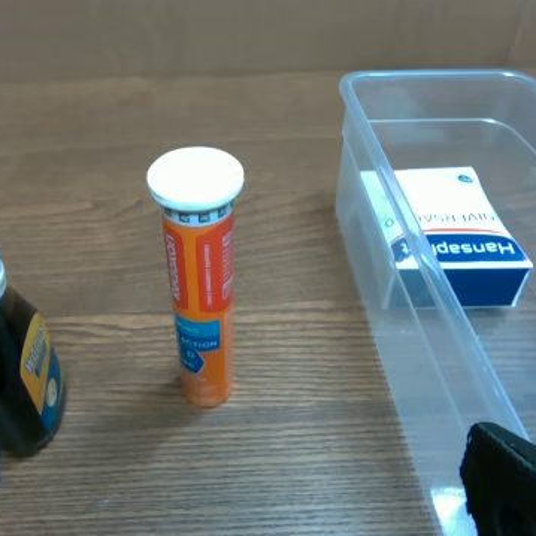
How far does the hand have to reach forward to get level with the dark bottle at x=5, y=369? 8.7 cm.
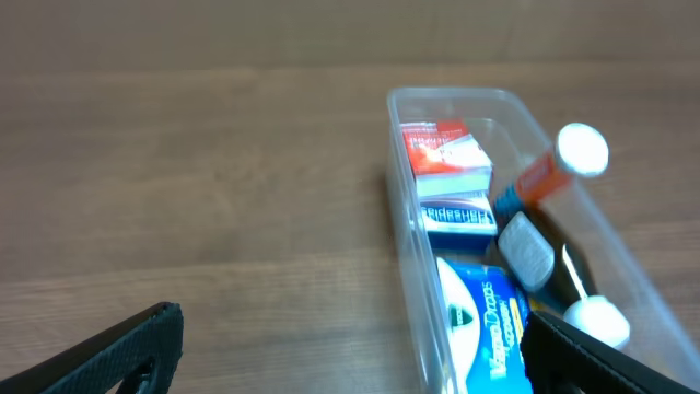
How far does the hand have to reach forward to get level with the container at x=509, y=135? 27.6 cm.
